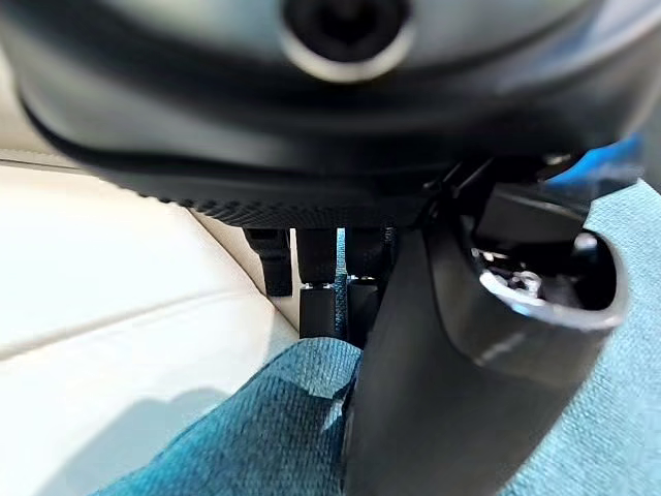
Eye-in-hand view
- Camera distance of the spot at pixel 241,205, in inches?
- Around 2.7 in
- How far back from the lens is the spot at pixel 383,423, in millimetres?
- Around 76 mm
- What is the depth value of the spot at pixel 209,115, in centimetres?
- Around 5.1 cm
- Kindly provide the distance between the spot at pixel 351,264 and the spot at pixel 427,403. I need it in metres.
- Around 0.075 m
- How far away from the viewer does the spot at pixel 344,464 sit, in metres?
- Around 0.087 m
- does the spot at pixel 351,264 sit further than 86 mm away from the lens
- Yep
